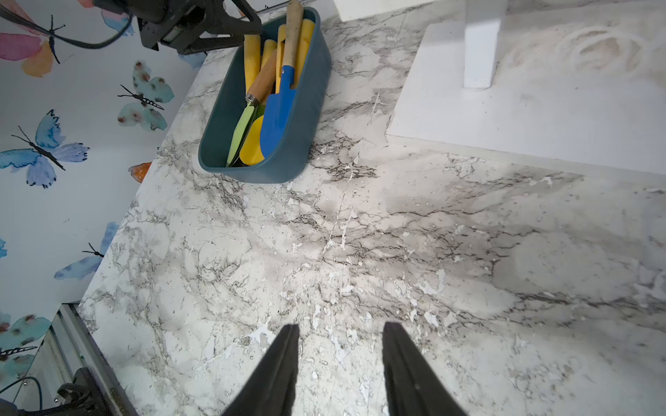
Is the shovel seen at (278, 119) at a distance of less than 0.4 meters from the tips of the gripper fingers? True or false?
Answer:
True.
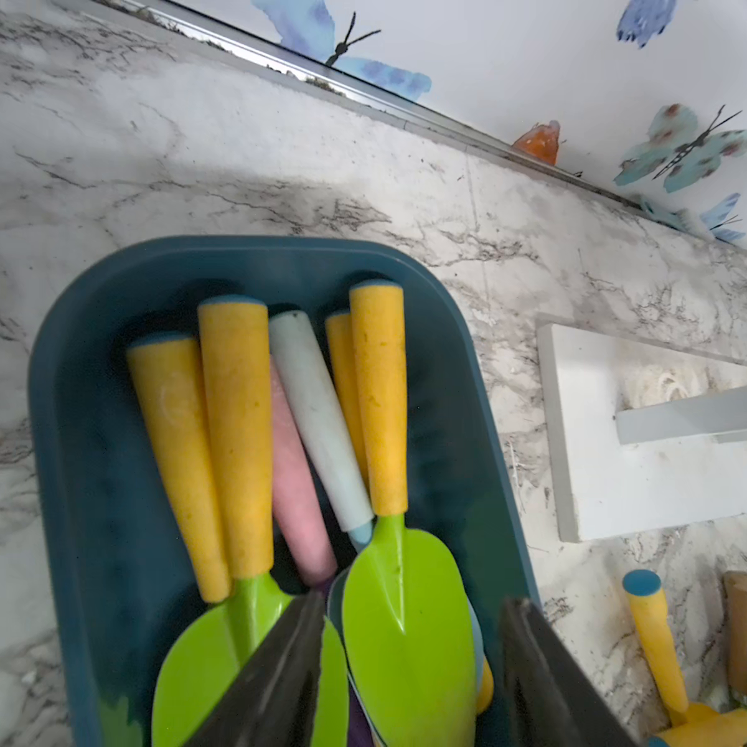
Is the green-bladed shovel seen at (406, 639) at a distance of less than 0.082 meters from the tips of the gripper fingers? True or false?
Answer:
False.
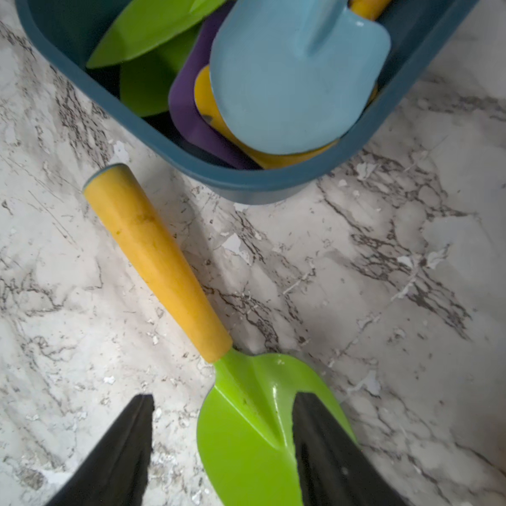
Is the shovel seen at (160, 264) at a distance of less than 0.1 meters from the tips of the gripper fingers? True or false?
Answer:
True.
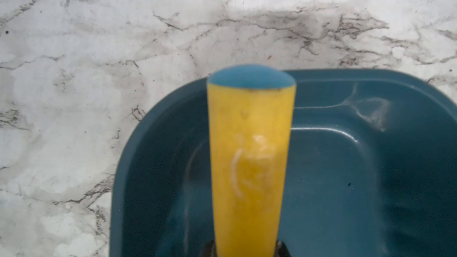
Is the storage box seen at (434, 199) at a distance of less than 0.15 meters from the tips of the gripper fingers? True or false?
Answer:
True.
